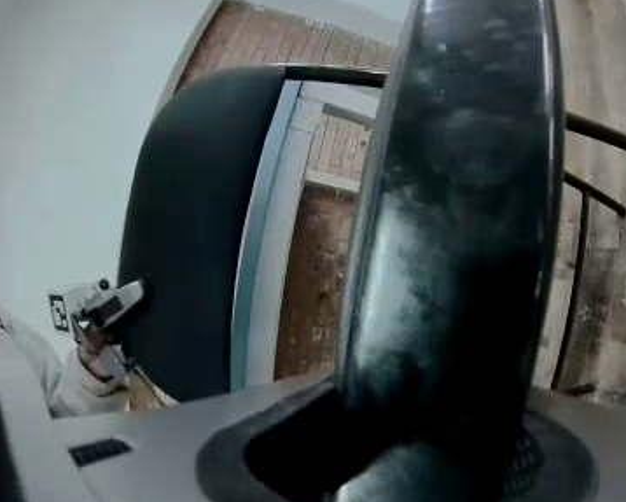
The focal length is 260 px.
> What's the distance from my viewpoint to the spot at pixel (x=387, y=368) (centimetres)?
7 cm or so.
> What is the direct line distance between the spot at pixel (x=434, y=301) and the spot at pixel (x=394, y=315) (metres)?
Close to 0.01 m.
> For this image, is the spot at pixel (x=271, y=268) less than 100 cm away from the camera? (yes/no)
Yes.
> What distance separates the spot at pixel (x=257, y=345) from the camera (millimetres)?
It's roughly 503 mm from the lens.
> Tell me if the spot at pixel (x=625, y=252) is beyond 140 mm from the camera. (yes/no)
Yes.
